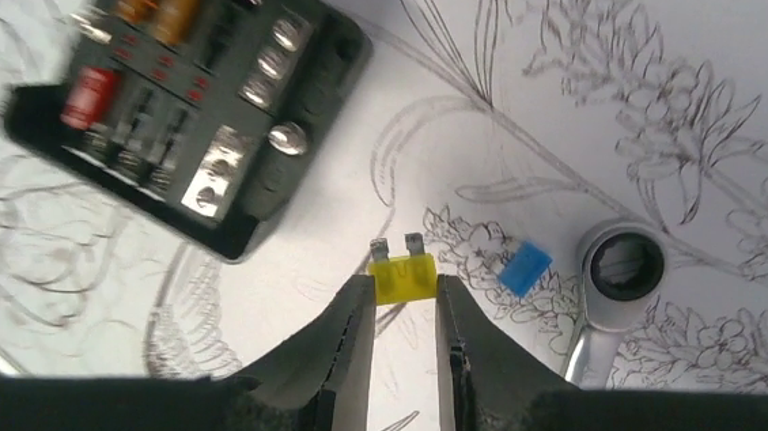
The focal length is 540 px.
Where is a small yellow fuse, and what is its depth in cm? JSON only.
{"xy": [405, 280], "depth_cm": 14.7}
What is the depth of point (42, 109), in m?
0.17
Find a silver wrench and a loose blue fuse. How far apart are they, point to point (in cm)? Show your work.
Silver wrench: at (621, 264), depth ≈ 20.0 cm
Loose blue fuse: at (524, 267), depth ≈ 19.9 cm
Offset in the image plane ≈ 3.7 cm
Depth offset = 20.0 − 19.9 = 0.1 cm
Total distance = √(offset in the image plane² + depth offset²) = √(3.7² + 0.1²) = 3.7 cm
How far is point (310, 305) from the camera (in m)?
0.21
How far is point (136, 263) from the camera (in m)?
0.21
